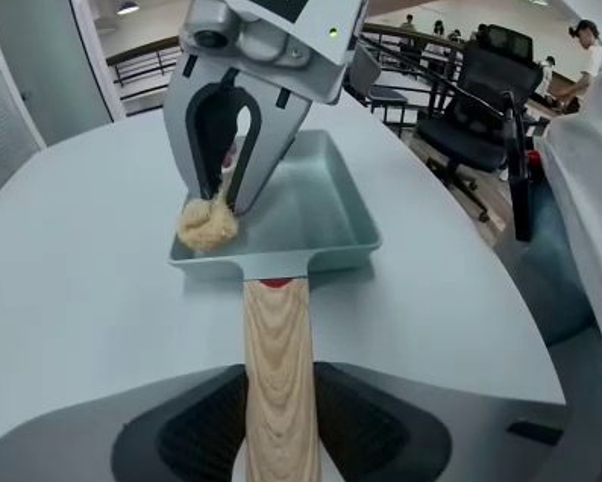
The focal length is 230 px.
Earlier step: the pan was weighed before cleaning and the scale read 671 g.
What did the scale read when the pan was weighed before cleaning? 671 g
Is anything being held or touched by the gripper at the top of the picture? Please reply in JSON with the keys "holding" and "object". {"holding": true, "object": "tan fibrous scrubber"}
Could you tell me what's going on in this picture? Over a white table, one gripper holds a pale green square pan by its wood-look handle while another holds a tan fibrous scrubber at the pan, with chairs and people in the background.
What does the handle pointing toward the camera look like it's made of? Wood, or a wood-look material
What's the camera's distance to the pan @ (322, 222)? 227 millimetres
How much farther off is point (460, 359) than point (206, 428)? 79 millimetres
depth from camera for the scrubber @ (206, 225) 152 millimetres
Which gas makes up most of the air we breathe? Nitrogen
